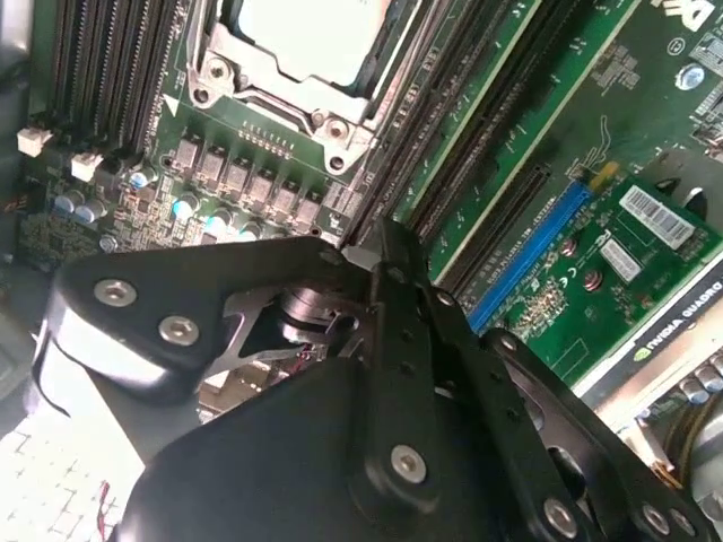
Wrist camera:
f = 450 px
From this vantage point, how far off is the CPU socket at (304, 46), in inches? Its depth is about 5.9 inches.
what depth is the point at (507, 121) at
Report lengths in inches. Its depth is about 6.2 inches.
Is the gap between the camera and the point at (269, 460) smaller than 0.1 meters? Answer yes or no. Yes.
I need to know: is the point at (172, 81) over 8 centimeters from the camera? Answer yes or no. Yes.
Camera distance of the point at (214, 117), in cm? 17.0 centimeters or so.
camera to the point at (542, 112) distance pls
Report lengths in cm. It's 14.0 centimeters away.
